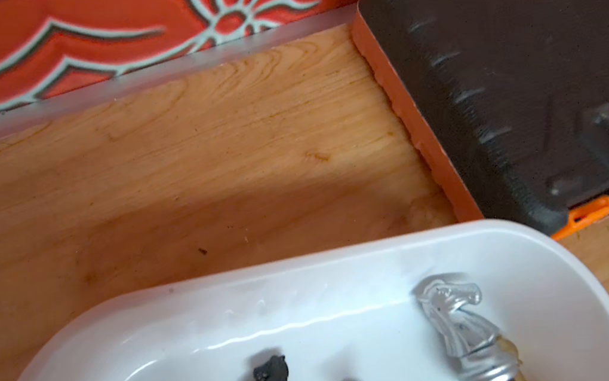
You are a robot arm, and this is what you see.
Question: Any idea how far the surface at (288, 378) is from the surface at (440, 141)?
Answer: 6.0 inches

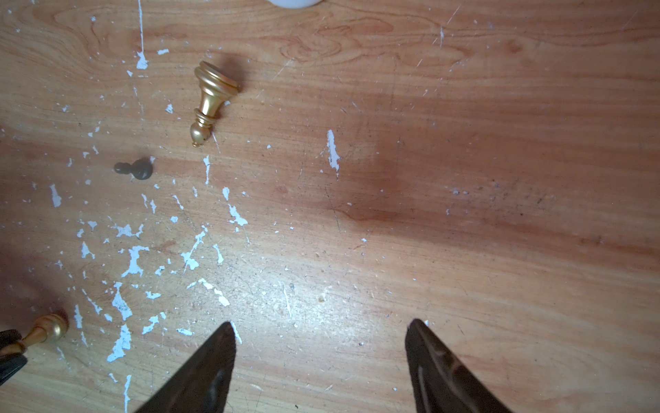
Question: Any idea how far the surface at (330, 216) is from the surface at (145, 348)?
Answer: 7.8 inches

